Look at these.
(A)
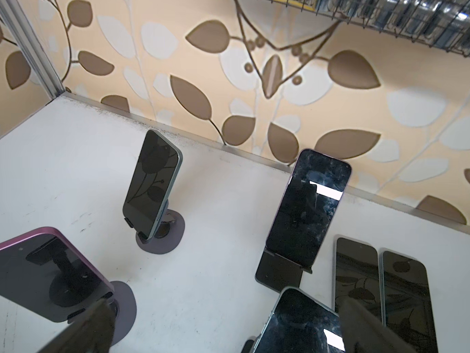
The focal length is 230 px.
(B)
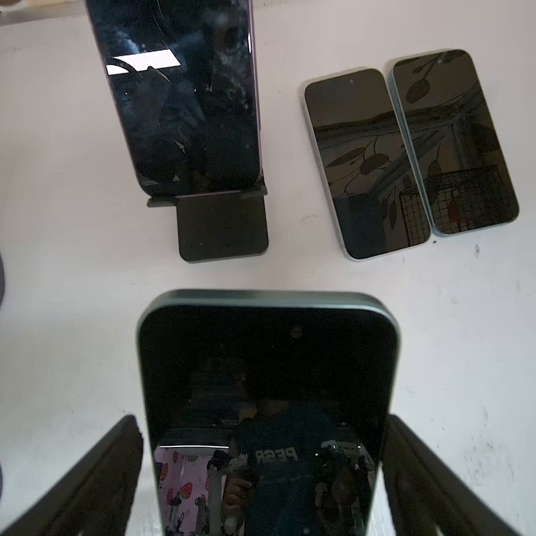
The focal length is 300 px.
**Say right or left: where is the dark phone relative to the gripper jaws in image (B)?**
left

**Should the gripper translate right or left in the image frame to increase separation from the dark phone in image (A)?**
left

